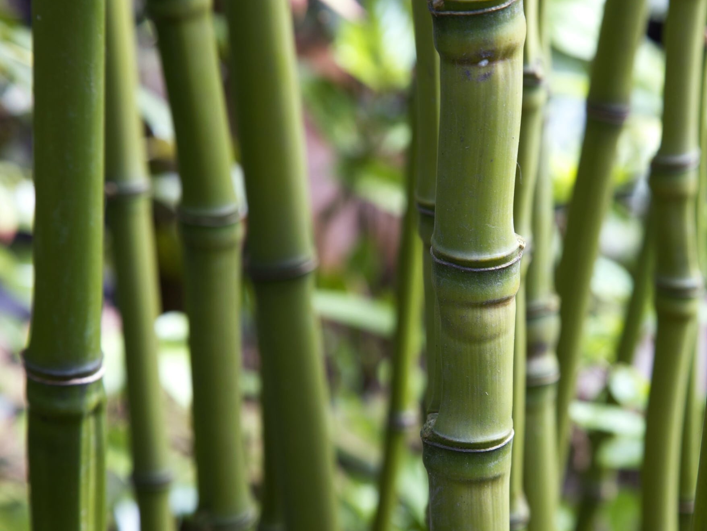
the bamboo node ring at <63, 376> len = 0.028 metres
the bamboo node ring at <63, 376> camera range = 0.476 metres
